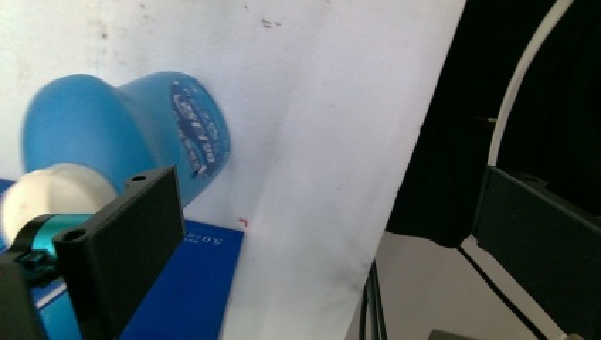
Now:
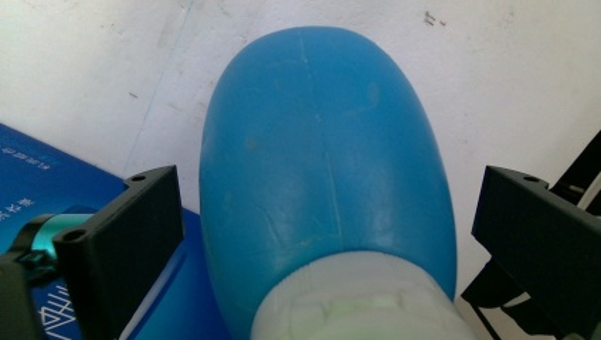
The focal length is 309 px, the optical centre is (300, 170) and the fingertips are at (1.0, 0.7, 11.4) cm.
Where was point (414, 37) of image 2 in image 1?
[261, 40]
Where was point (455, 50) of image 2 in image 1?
[296, 40]
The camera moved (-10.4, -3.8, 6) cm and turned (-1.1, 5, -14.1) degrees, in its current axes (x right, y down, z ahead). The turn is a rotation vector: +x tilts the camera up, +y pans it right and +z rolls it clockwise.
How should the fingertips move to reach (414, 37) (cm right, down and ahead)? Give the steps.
In image 1: (261, 40)
Lens distortion: small
Corrected for the turn = (261, 40) rotated by (1.1, -5, 14.1) degrees = (268, 23)
Disparity in x = 268 - 414 = -146 px
Pixels from centre = 268 - 300 = -32 px
Depth = (focal length × move right - pixels from centre × move ahead) / disparity = (309 × (-10.4) - (-32) × 6) / (-146) = (-3213.6 - (-192)) / (-146) = -3021.6 / (-146) = 20.7 cm
Right of the camera = (x - centre x) × depth / focal length = (414 - 300) × 20.7 / 309 = 7.6 cm
Down from the camera = (y - centre y) × depth / focal length = (37 - 170) × 20.7 / 309 = -8.9 cm
From the fingertips = (right, down, depth) - fingertips = (7.6, -8.9, 20.7) - (1.0, 0.7, 11.4) = (6.6, -9.6, 9.3) cm
Between the fingers? no
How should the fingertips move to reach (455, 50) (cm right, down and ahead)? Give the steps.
In image 1: (296, 40)
Lens distortion: small
Corrected for the turn = (296, 40) rotated by (1.1, -5, 14.1) degrees = (302, 33)
Disparity in x = 302 - 455 = -153 px
Pixels from centre = 302 - 300 = 2 px
Depth = (focal length × move right - pixels from centre × move ahead) / disparity = (309 × (-10.4) - 2 × 6) / (-153) = (-3213.6 - 12) / (-153) = -3225.6 / (-153) = 21.1 cm
Right of the camera = (x - centre x) × depth / focal length = (455 - 300) × 21.1 / 309 = 10.6 cm
Down from the camera = (y - centre y) × depth / focal length = (50 - 170) × 21.1 / 309 = -8.2 cm
From the fingertips = (right, down, depth) - fingertips = (10.6, -8.2, 21.1) - (1.0, 0.7, 11.4) = (9.6, -8.9, 9.7) cm
Between the fingers? no
